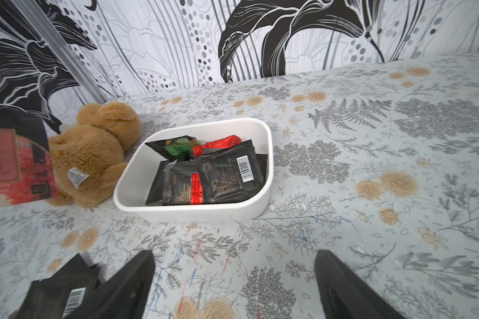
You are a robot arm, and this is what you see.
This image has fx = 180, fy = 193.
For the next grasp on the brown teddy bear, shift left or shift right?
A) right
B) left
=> B
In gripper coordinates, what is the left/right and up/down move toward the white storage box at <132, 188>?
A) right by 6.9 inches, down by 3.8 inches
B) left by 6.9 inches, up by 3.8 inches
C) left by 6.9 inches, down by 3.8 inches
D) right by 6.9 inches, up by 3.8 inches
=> C
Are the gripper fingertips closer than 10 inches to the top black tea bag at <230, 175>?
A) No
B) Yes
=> B
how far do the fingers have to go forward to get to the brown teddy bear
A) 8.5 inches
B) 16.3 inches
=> A
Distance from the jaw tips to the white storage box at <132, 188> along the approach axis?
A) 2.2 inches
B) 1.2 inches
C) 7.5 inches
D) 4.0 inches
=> C
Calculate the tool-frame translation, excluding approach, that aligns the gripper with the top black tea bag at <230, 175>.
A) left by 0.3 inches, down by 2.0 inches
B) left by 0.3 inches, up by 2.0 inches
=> A
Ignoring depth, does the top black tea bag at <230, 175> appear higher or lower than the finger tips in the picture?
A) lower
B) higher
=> B
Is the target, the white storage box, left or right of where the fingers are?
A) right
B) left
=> B
